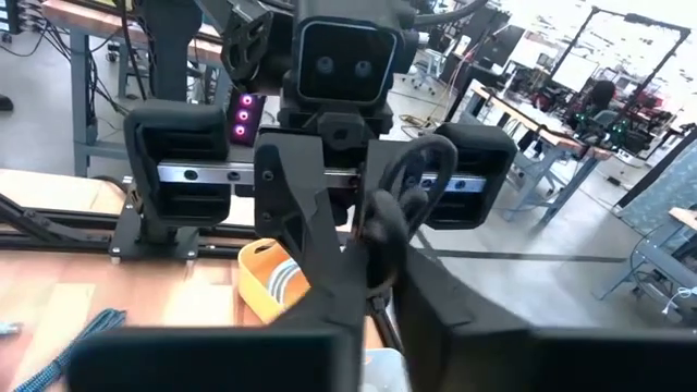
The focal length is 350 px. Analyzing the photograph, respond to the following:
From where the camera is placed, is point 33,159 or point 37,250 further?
point 33,159

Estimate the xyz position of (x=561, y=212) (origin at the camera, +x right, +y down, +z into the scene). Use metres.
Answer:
(2.413, 0.209, 3.942)

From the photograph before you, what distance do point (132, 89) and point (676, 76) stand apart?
5.339 meters

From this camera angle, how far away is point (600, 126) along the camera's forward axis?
10.015ft

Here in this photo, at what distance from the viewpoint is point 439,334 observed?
67mm

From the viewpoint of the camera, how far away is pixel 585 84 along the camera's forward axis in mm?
3340

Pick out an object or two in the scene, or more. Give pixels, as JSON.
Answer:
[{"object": "looped black cable", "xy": [405, 191]}]

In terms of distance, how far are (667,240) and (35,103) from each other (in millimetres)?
4208

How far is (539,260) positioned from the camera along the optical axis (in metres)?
2.828

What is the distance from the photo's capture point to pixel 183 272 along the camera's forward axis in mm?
572

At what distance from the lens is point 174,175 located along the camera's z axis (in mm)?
172

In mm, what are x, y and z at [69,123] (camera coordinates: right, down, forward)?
(-1657, -422, 2095)

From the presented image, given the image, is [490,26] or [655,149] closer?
[490,26]

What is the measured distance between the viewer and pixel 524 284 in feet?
8.082

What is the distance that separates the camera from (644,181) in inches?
162.57

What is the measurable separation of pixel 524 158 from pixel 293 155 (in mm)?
3378

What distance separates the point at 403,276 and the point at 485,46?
444.2 cm

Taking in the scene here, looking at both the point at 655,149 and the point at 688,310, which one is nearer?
the point at 688,310
